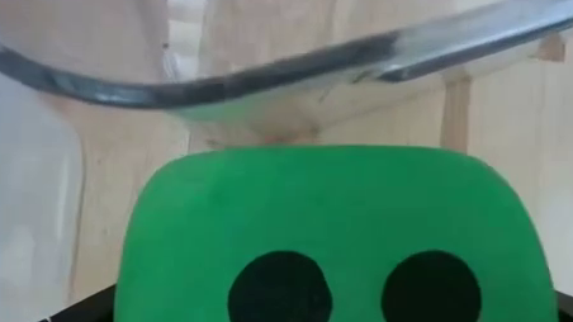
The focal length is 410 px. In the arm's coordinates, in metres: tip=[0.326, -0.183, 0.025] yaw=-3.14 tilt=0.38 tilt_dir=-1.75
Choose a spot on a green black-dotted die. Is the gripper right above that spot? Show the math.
Green black-dotted die: at (336, 275)
Going straight down, the gripper lands at: (325, 287)
Gap right in the image ≈ -0.005 m (as if seen from straight overhead; perspective puts the point's pixel right of the landing spot)
Gap up in the image ≈ 0.008 m
Image right, in the arm's axes = (cos(yaw), sin(yaw)) = (cos(-3.14), sin(-3.14)) = (-1.000, -0.002)
Image up, in the arm's axes = (-sin(yaw), cos(yaw)) = (0.002, -1.000)
Move = gap right × image right + gap up × image up = -0.005 × (-1.000, -0.002) + 0.008 × (0.002, -1.000) = (0.005, -0.008) m
Goal = tip + move = (0.326, -0.183) + (0.005, -0.008) = (0.331, -0.191) m
Length of the move = √(0.005² + (-0.008)²) = 0.009 m
Lined up (within 0.02 m)? 0.009 < 0.02, so yes
